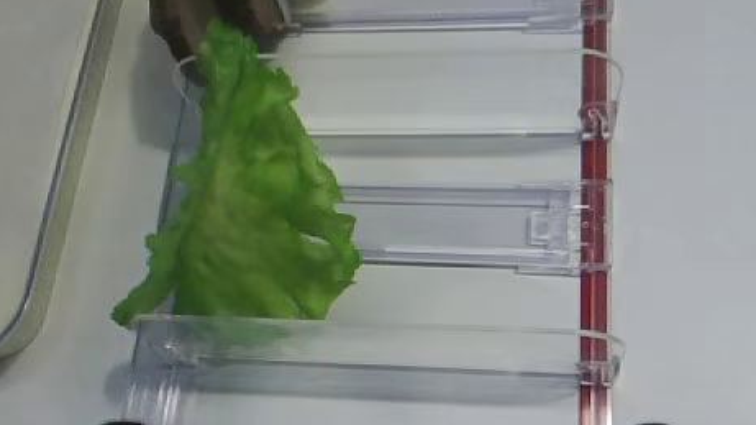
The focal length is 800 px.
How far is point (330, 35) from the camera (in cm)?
37.8
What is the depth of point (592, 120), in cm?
34.3
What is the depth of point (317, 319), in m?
0.300
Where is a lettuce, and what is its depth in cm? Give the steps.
Location: (256, 245)
Edges: (177, 176), (351, 234)
Size in pixels = sqrt((351 - 177)^2 + (234 - 176)^2) = 183 px
Real size ≈ 6.5 cm
Depth = focal length * real size / size in pixels = 800 * 6.5 / 183 = 28.4 cm
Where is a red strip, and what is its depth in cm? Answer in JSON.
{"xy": [596, 291], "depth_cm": 31.6}
